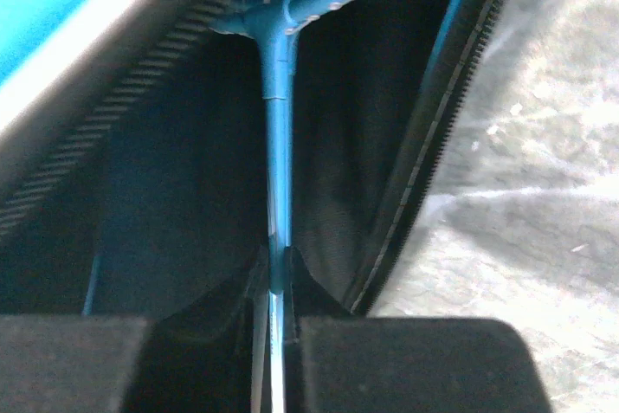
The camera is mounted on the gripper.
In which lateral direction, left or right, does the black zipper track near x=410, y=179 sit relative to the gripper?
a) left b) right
b) right
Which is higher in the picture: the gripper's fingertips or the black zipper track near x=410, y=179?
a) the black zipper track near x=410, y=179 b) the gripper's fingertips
a) the black zipper track near x=410, y=179
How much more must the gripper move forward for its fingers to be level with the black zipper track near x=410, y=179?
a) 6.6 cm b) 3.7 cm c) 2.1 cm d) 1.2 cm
b) 3.7 cm
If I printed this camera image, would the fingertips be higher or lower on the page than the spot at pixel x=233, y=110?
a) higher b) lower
b) lower
